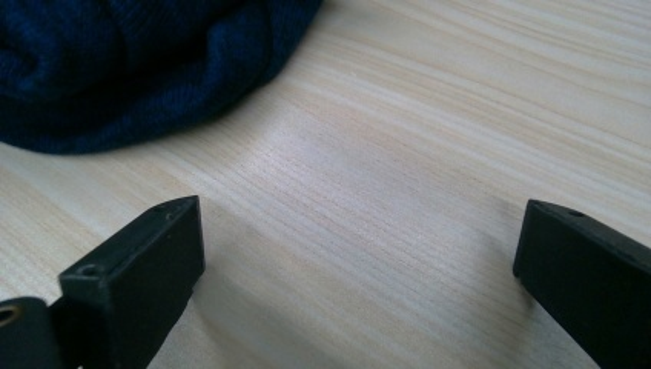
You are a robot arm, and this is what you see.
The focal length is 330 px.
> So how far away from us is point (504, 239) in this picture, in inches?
4.1 in from the camera.
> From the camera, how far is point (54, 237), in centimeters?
Approximately 10.5 cm.
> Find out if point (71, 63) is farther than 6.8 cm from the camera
yep
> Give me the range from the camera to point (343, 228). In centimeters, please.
About 10.7 cm from the camera.
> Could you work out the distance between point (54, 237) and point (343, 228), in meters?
Approximately 0.091 m.
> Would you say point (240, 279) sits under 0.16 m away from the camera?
yep
